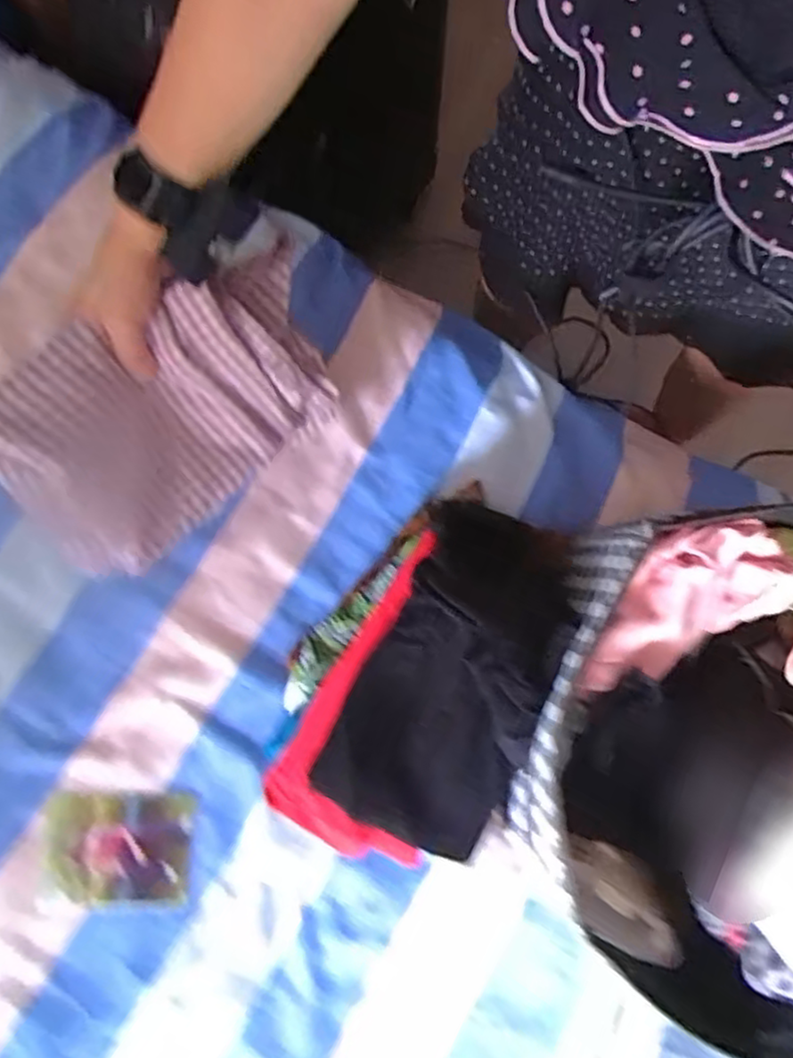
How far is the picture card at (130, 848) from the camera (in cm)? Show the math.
Endpoints: (47, 848), (192, 848)
Physical size ≈ 12.6 cm
Size in pixels = 192 - 47 = 145 px
Focal length ≈ 670 px
Distance = focal length * physical size / size in pixels = 670 * 12.6 / 145 = 58.2 cm
